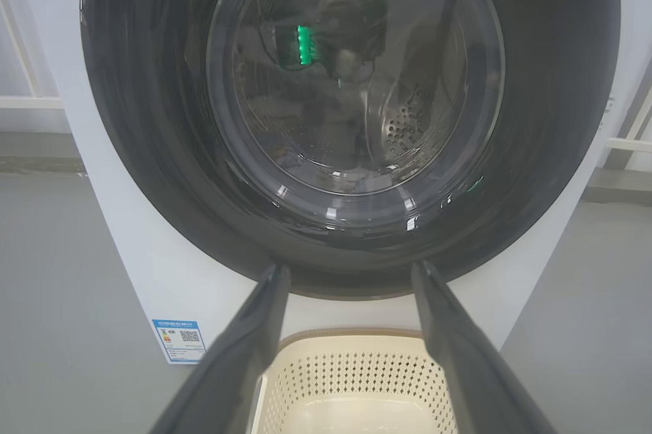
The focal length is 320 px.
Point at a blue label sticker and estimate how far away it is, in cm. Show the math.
Location: (180, 335)
Opposite edges: (160, 341), (202, 341)
Span in the image = 202 - 160 = 42 px
Actual span: about 6.9 cm
Depth = focal length * actual span / span in the image = 320 * 6.9 / 42 = 52.6 cm
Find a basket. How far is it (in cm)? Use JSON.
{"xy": [352, 398], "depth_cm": 54.7}
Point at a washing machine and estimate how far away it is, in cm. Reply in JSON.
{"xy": [430, 151], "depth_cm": 37.5}
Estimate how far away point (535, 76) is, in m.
0.306
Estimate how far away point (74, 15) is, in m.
0.260
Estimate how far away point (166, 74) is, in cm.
29.2
